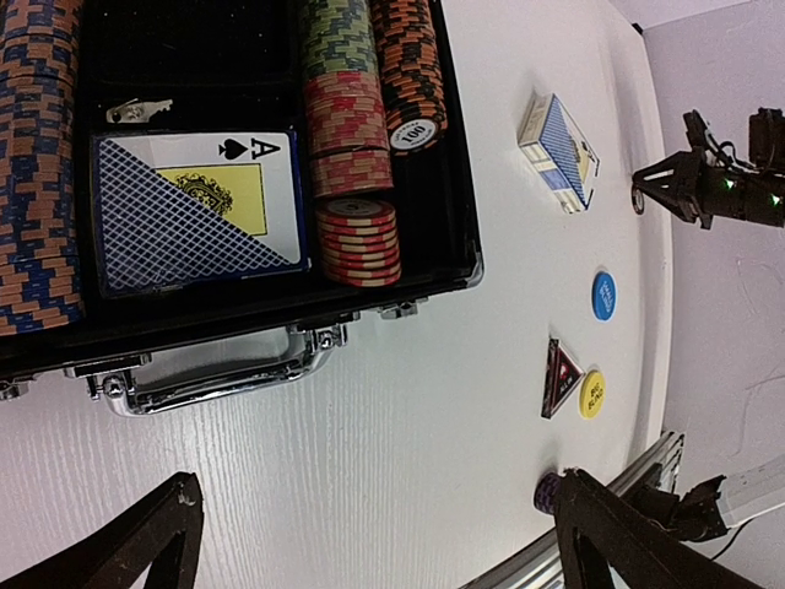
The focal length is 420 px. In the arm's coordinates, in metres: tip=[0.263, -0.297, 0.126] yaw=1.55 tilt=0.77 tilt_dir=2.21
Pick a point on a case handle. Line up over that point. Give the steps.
Case handle: at (173, 389)
Spot straight below the gripper: (233, 399)
Offset right in the image ~ -0.028 m
Offset up in the image ~ 0.006 m
Image right, in the arm's axes = (cos(yaw), sin(yaw)) = (cos(1.55), sin(1.55)) = (0.021, 1.000)
Image up, in the arm's axes = (-sin(yaw), cos(yaw)) = (-1.000, 0.021)
Move = offset right * image right + offset up * image up = -0.028 * (0.021, 1.000) + 0.006 * (-1.000, 0.021) = (-0.007, -0.028) m
Goal = tip + move = (0.263, -0.297) + (-0.007, -0.028) = (0.256, -0.325) m
Length of the move = sqrt((-0.007)**2 + (-0.028)**2) = 0.029 m
Lined up before the move (within 0.02 m)? 0.029 >= 0.02, so no
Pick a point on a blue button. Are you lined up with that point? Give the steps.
Blue button: at (604, 291)
Spot straight below the gripper: (233, 399)
Offset right in the image ~ 0.370 m
Offset up in the image ~ 0.050 m
Image right, in the arm's axes = (cos(yaw), sin(yaw)) = (cos(1.55), sin(1.55)) = (0.021, 1.000)
Image up, in the arm's axes = (-sin(yaw), cos(yaw)) = (-1.000, 0.021)
Move = offset right * image right + offset up * image up = 0.370 * (0.021, 1.000) + 0.050 * (-1.000, 0.021) = (-0.042, 0.371) m
Goal = tip + move = (0.263, -0.297) + (-0.042, 0.371) = (0.221, 0.074) m
Length of the move = sqrt((-0.042)**2 + 0.371**2) = 0.373 m
Lined up (within 0.02 m)? 0.373 >= 0.02, so no
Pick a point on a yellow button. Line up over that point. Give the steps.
Yellow button: at (593, 393)
Spot straight below the gripper: (233, 399)
Offset right in the image ~ 0.354 m
Offset up in the image ~ -0.056 m
Image right, in the arm's axes = (cos(yaw), sin(yaw)) = (cos(1.55), sin(1.55)) = (0.021, 1.000)
Image up, in the arm's axes = (-sin(yaw), cos(yaw)) = (-1.000, 0.021)
Move = offset right * image right + offset up * image up = 0.354 * (0.021, 1.000) + (-0.056) * (-1.000, 0.021) = (0.063, 0.353) m
Goal = tip + move = (0.263, -0.297) + (0.063, 0.353) = (0.326, 0.056) m
Length of the move = sqrt(0.063**2 + 0.353**2) = 0.359 m
Lined up before the move (within 0.02 m)? 0.359 >= 0.02, so no
